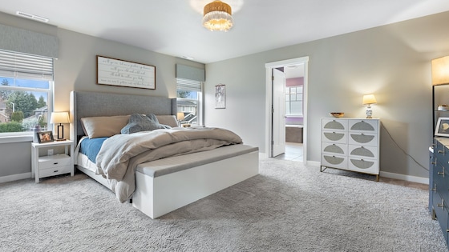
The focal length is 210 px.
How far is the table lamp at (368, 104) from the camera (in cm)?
341.4
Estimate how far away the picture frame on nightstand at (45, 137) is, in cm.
326.2
